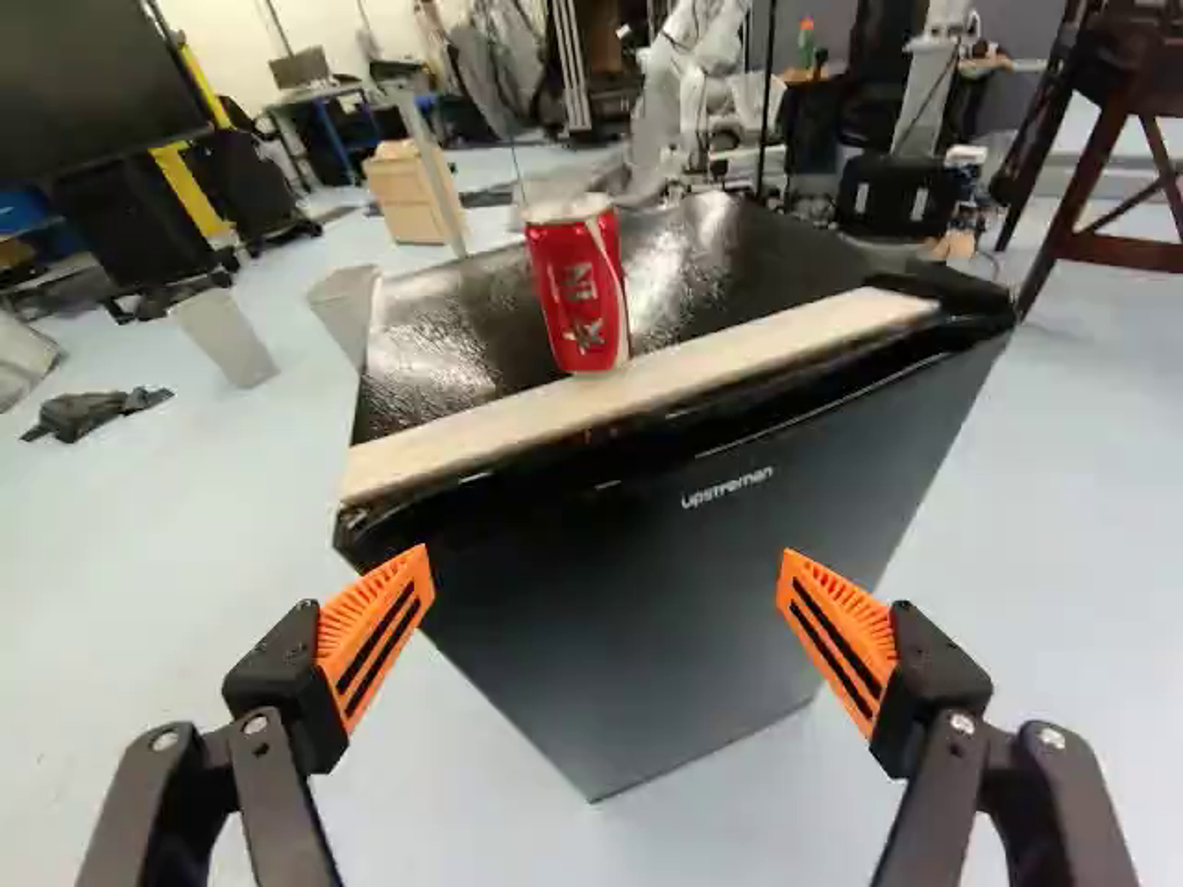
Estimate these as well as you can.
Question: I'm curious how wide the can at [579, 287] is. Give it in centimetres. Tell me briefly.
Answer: In reality, the can at [579, 287] is 5.5 centimeters wide.

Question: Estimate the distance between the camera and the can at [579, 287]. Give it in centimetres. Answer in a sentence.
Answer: The camera sees the can at [579, 287] at a depth of 26.9 centimeters.

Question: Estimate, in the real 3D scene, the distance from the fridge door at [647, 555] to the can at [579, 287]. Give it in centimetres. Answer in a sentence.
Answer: The straight-line distance between the fridge door at [647, 555] and the can at [579, 287] is 19.4 centimeters.

